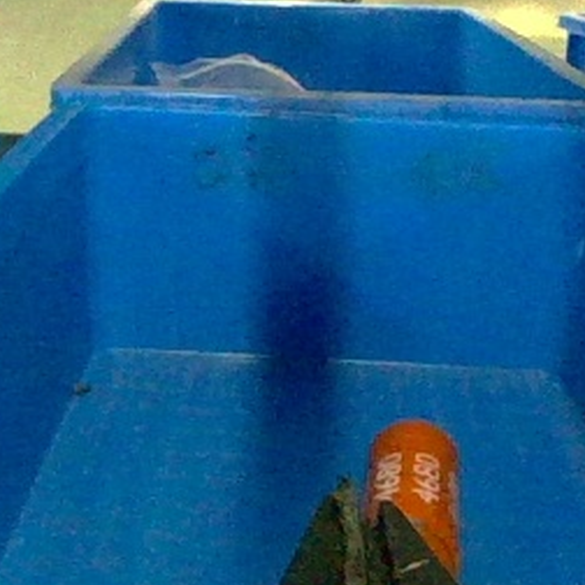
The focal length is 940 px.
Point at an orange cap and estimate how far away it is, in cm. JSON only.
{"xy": [416, 479], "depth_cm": 40.4}
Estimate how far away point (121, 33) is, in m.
0.77
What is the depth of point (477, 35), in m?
0.90
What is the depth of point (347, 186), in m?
0.54
